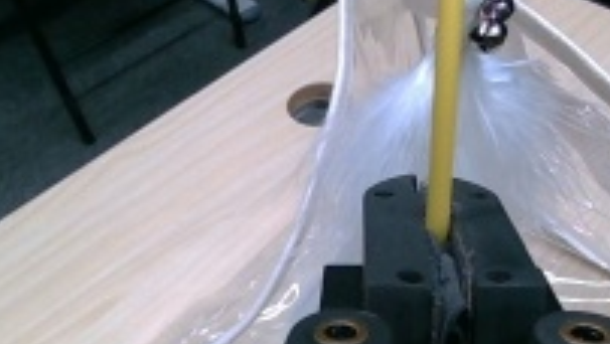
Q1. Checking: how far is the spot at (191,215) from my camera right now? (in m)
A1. about 0.458 meters

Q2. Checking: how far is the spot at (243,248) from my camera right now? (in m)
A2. about 0.433 meters

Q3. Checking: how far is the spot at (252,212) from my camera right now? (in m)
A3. about 0.453 meters

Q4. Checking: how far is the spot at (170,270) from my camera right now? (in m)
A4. about 0.429 meters

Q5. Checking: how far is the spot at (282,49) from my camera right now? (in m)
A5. about 0.573 meters

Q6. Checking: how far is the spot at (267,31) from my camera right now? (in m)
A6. about 1.709 meters

